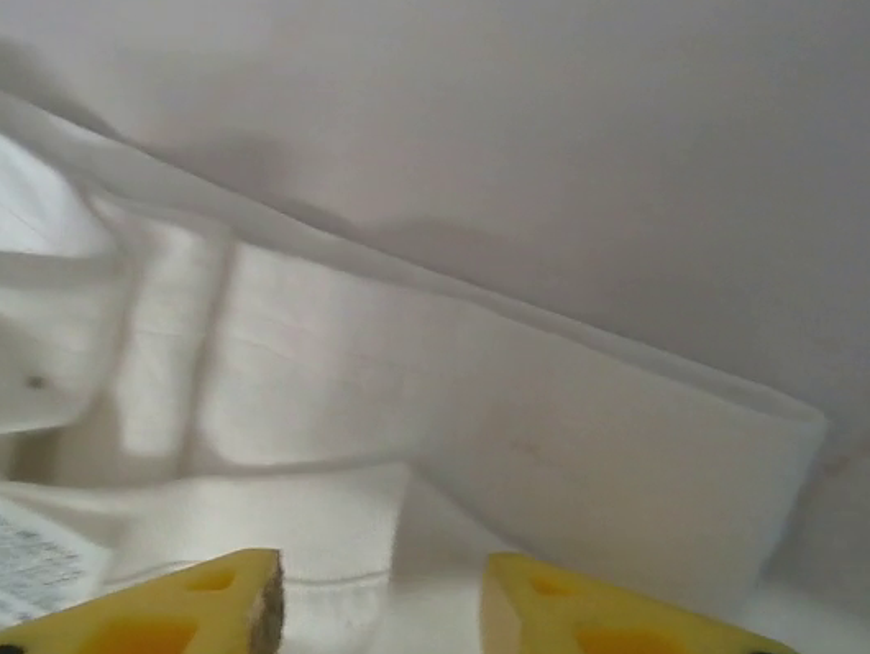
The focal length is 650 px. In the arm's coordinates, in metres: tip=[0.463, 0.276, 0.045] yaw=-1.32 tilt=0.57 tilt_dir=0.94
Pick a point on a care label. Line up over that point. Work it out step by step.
Care label: pixel (9, 564)
Spot straight below the gripper: (430, 534)
Gap right in the picture ≈ -0.076 m
Gap up in the picture ≈ -0.008 m
Picture right, in the arm's axes = (cos(yaw), sin(yaw)) = (cos(-1.32), sin(-1.32)) = (0.248, -0.969)
Picture up, in the arm's axes = (-sin(yaw), cos(yaw)) = (0.969, 0.248)
Move = gap right × picture right + gap up × picture up = -0.076 × (0.248, -0.969) + (-0.008) × (0.969, 0.248) = (-0.027, 0.072) m
New position = tip + move = (0.463, 0.276) + (-0.027, 0.072) = (0.436, 0.348) m
Distance to move = √((-0.027)² + 0.072²) = 0.077 m
Lined up already (within 0.02 m)? 0.077 ≥ 0.02, so no
